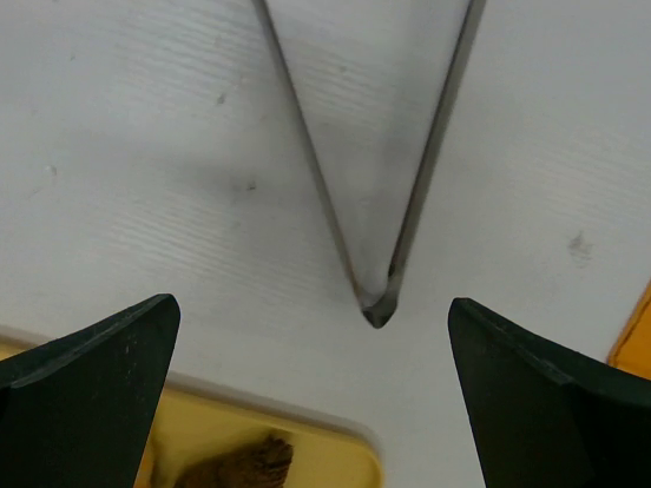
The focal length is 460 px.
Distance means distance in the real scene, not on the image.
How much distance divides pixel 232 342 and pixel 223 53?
15.5 centimetres

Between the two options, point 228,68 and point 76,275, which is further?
point 76,275

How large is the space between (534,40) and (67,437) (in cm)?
26.0

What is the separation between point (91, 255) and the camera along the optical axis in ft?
0.80

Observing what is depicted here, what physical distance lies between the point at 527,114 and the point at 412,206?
0.08 meters

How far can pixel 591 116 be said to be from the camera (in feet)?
0.83

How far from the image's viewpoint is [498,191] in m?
0.26

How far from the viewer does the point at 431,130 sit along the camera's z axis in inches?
9.61

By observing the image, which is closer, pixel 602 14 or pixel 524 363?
pixel 524 363

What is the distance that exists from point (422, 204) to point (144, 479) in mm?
229

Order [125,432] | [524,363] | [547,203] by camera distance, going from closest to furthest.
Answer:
[524,363] → [125,432] → [547,203]

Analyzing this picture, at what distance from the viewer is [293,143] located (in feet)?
0.78

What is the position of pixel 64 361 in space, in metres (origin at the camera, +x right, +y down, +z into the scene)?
(-0.052, 0.023, 0.091)

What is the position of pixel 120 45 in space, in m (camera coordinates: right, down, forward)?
(-0.095, -0.092, 0.215)

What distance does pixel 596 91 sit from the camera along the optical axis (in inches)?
9.77

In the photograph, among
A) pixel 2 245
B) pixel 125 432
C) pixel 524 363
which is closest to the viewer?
pixel 524 363

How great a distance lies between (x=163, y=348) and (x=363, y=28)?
0.17 meters

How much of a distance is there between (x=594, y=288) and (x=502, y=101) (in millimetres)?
134

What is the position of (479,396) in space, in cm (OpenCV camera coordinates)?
(4.0, 4.0, 12.0)

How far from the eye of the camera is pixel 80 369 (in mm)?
94

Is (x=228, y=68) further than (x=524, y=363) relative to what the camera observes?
Yes

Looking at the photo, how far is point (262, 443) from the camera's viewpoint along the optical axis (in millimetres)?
286

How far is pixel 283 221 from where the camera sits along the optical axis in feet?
0.82
